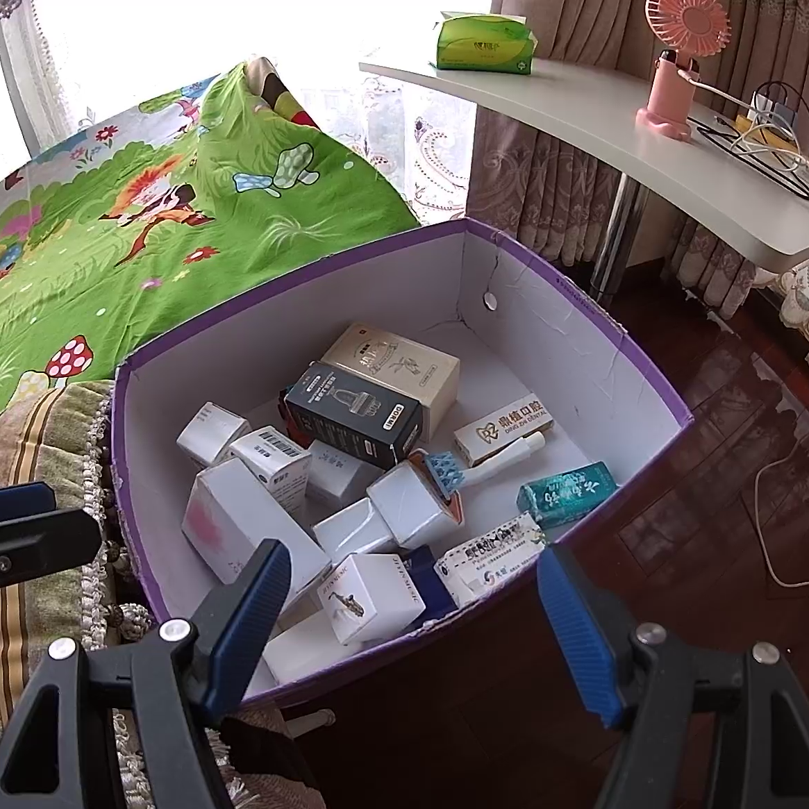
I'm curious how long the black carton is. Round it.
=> 9 cm
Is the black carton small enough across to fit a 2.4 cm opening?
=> No
